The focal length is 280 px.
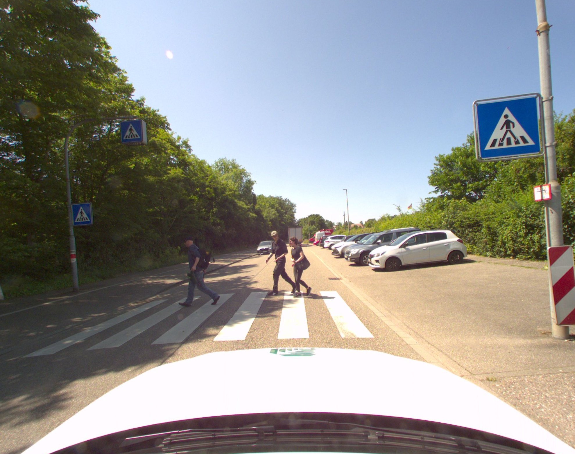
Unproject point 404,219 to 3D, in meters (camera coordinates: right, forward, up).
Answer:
(9.26, 22.40, 0.56)

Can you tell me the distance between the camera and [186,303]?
7.04 metres

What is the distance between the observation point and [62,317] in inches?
272

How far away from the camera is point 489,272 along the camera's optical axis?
8559 millimetres

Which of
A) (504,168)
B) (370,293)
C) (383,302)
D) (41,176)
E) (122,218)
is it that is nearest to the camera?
(383,302)

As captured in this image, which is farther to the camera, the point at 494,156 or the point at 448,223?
the point at 448,223

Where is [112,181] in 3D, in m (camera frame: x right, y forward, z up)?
(-10.01, 16.33, 2.55)

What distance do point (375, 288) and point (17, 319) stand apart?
9.15 meters

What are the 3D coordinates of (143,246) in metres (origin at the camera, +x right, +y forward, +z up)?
(-10.07, 19.73, -1.40)

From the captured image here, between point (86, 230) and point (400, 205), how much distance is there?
23.3 m

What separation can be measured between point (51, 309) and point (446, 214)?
16776mm

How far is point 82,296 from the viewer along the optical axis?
30.5ft

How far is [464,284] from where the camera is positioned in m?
7.29

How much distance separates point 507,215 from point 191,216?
25.0 metres

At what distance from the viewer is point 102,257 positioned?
15317 mm

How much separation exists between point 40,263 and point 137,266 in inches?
232

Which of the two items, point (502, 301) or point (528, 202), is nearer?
point (502, 301)

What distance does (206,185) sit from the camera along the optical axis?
32697mm

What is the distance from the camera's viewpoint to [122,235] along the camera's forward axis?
747 inches

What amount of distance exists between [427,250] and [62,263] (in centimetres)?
1616

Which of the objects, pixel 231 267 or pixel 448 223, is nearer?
pixel 448 223

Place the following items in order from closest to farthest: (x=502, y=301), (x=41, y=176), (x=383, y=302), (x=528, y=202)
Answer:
(x=502, y=301) < (x=383, y=302) < (x=528, y=202) < (x=41, y=176)

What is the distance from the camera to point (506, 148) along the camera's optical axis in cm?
381
